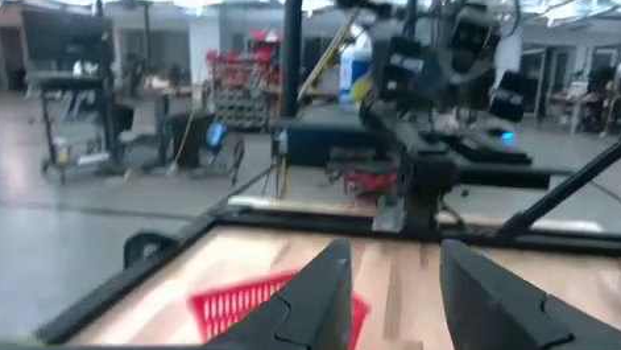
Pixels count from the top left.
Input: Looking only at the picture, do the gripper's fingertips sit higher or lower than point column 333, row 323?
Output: higher
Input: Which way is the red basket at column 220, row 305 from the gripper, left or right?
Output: left
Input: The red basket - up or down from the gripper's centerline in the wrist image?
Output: down
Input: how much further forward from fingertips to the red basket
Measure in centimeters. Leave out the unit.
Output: 26.5
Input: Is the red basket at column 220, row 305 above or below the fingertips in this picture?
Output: below
